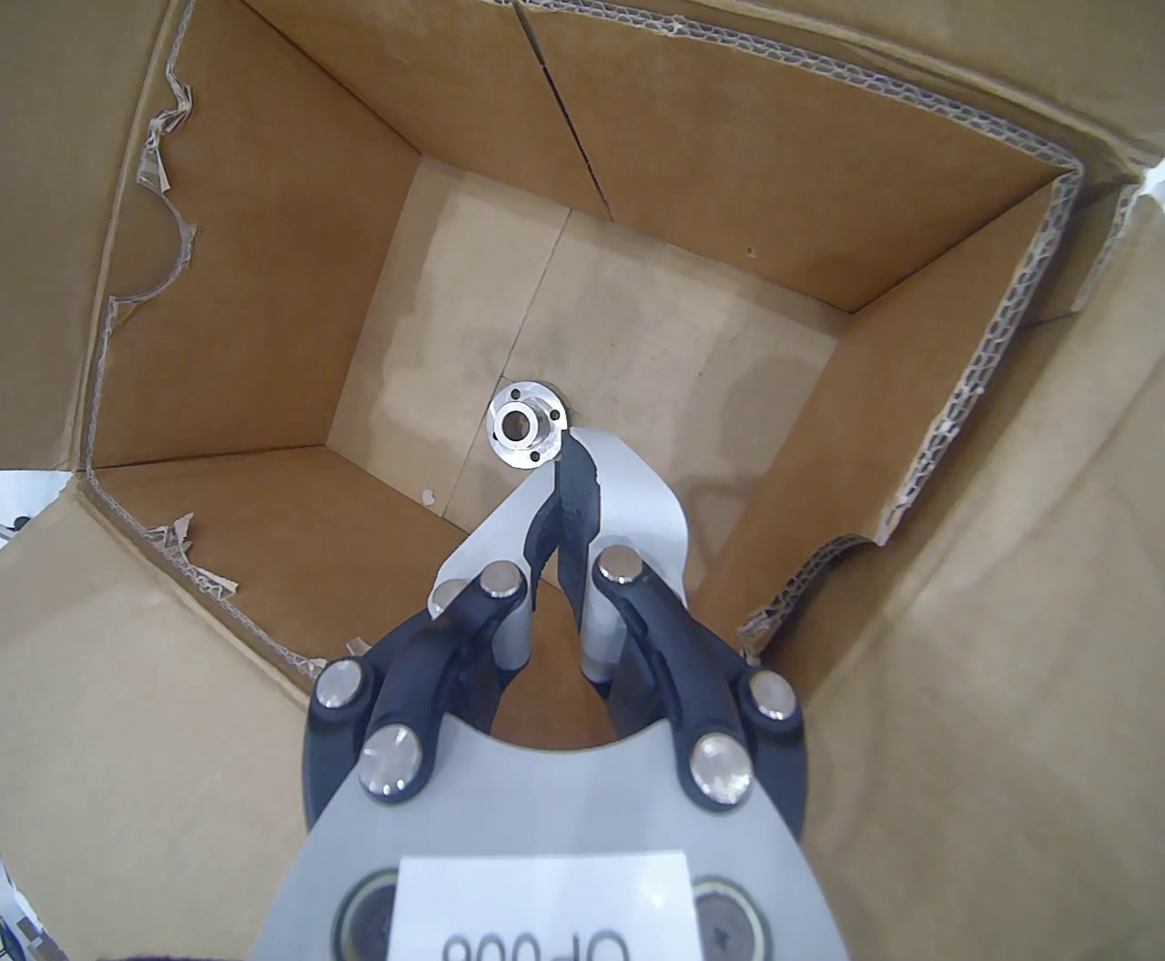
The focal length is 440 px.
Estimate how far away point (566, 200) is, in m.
0.249
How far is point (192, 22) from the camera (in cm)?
15.2
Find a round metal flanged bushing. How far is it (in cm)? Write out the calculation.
Location: (528, 415)
Edge pixels: (487, 425), (567, 425)
Apparent span = 567 - 487 = 80 px
True span ~ 5.0 cm
Distance = focal length * true span / apparent span = 440 * 5.0 / 80 = 27.5 cm
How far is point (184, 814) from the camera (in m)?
0.143
